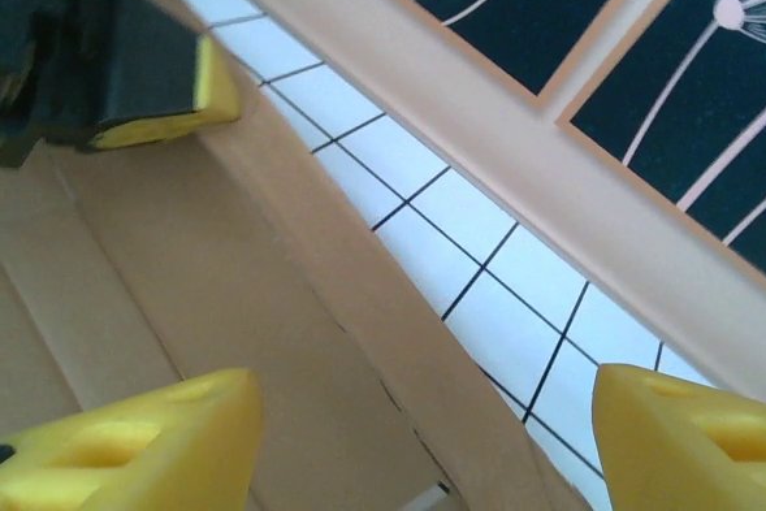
### The cardboard at (184, 251) sideways from the fingers: how far? Reply in plain English.
Seen from the wrist camera, the cardboard at (184, 251) is offset from the fingertips by 15.8 centimeters left.

### How far ahead of the fingertips is the cardboard at (184, 251), measured along the gripper's pointing direction? Reply in plain English.
The forward offset of the cardboard at (184, 251) from the gripper's fingertips along the gripper's axis is 22.3 centimeters.

